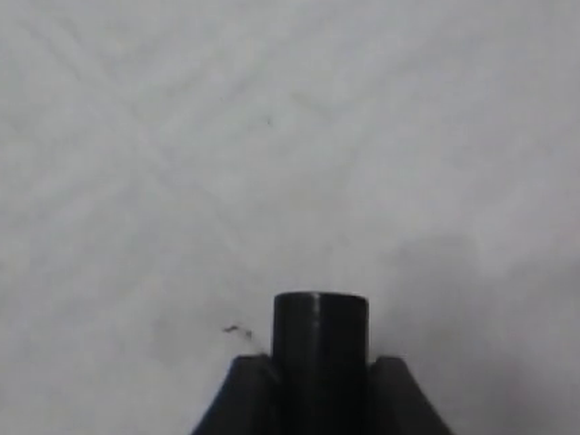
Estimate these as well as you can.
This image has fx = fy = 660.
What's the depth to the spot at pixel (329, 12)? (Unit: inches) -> 6.0
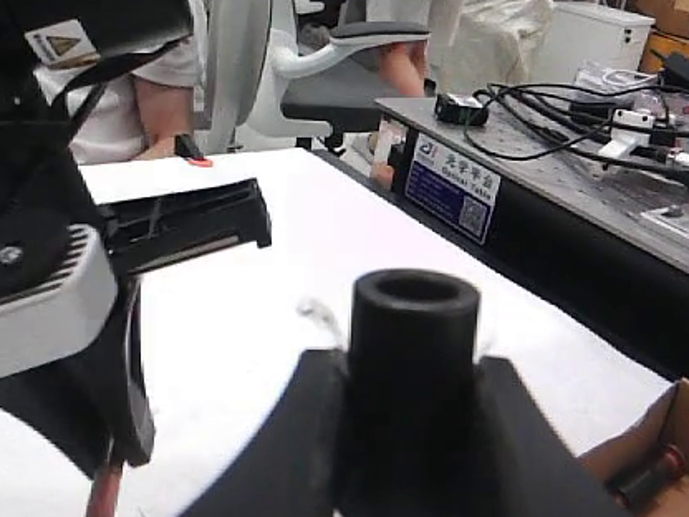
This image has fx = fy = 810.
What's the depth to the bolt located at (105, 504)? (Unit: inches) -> 11.2
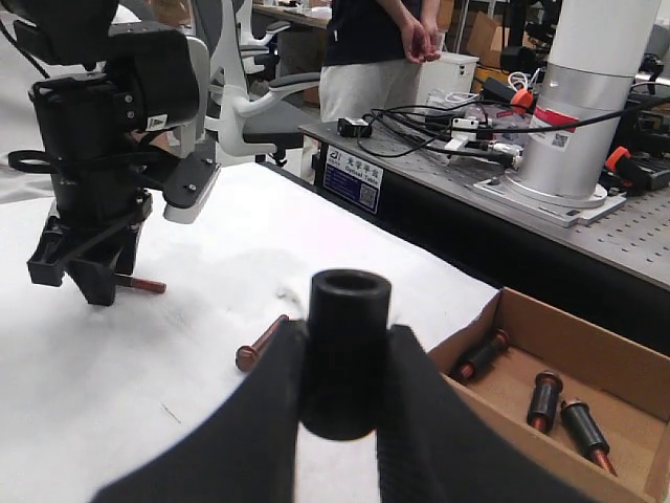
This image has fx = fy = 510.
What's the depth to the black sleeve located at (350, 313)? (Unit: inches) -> 4.2
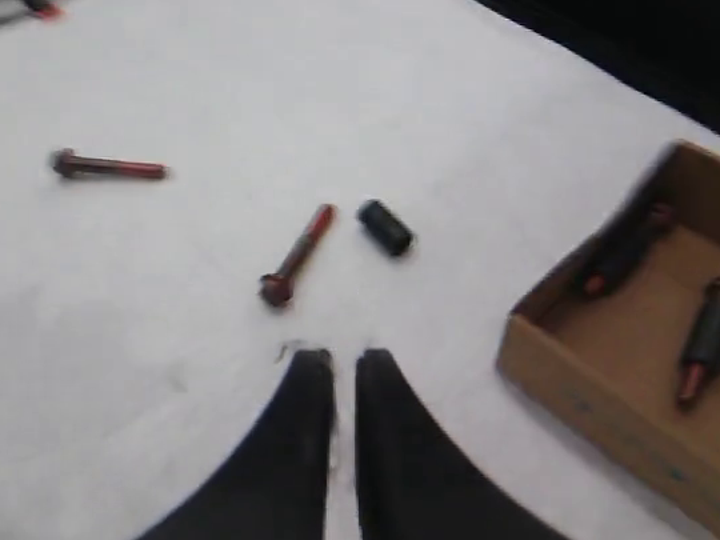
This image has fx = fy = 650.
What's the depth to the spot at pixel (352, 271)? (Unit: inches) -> 14.4
